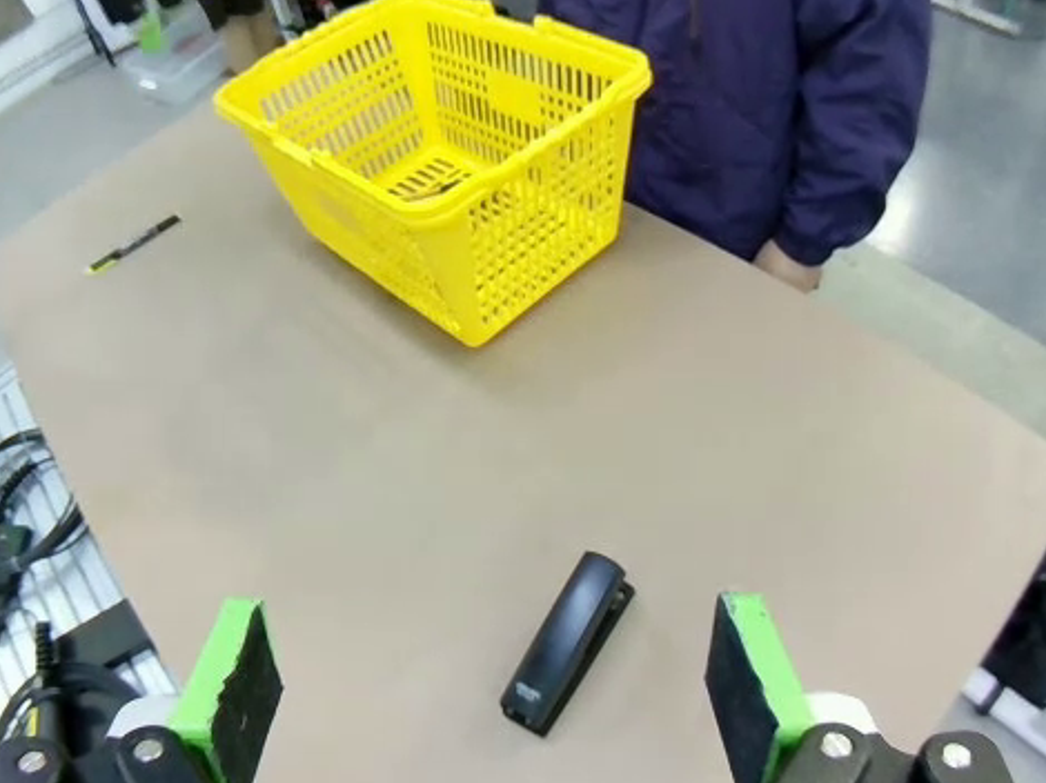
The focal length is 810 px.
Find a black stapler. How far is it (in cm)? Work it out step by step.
Location: (570, 639)
Opposite edges: (516, 724), (615, 562)
Span in pixels = sqrt((615 - 516)**2 + (724 - 562)**2) = 190 px
Actual span ~ 11.8 cm
Depth = focal length * actual span / span in pixels = 810 * 11.8 / 190 = 50.3 cm
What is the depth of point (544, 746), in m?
0.47
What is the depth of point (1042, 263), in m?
1.77
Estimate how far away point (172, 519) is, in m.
0.65
